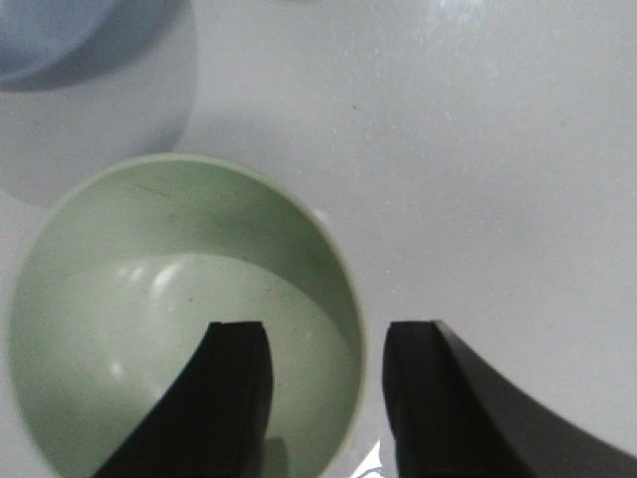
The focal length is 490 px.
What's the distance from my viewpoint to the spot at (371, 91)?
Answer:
223 millimetres
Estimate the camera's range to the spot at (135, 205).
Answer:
193 millimetres
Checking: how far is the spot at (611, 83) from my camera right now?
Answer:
208 millimetres
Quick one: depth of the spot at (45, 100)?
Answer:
246 millimetres
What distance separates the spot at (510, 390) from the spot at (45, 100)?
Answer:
250 millimetres
